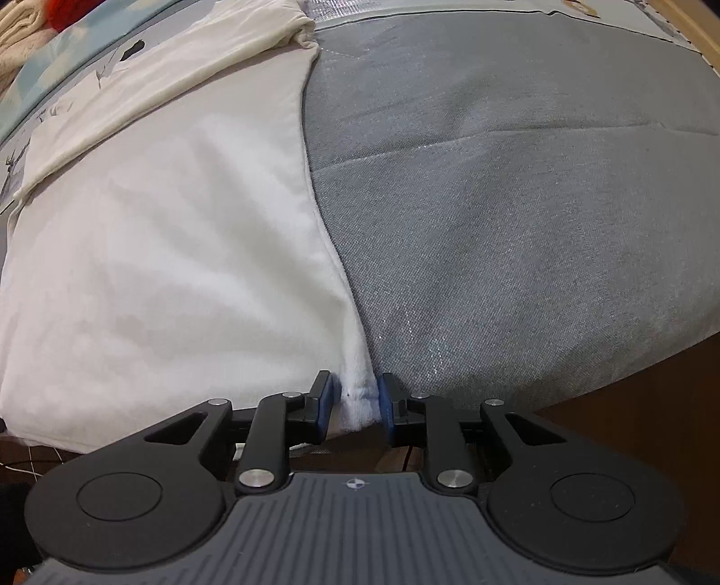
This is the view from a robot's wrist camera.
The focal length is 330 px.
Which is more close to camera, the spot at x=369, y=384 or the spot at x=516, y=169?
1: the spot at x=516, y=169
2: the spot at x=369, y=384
2
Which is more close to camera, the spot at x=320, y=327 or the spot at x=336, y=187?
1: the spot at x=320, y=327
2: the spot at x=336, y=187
1
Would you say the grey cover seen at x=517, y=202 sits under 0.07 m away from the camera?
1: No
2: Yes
1
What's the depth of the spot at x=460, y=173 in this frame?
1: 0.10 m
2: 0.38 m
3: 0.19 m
3
